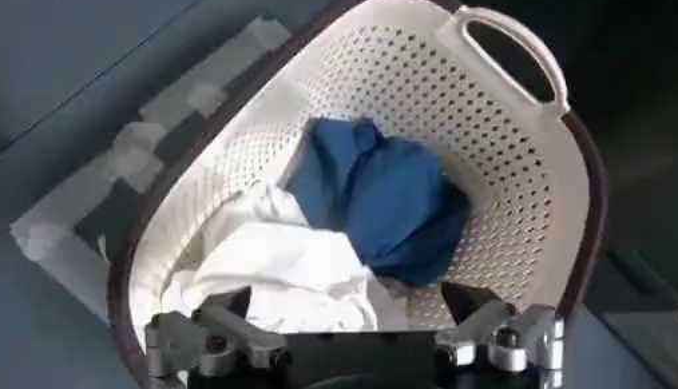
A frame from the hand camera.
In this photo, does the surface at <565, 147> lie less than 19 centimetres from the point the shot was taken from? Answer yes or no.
No
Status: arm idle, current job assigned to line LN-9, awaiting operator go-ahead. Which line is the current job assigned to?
LN-9
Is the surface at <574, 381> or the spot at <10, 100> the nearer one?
spot at <10, 100>
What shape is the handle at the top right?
It's a curved loop with an elongated opening.
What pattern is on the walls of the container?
Rows of small holes
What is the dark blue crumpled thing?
A piece of fabric
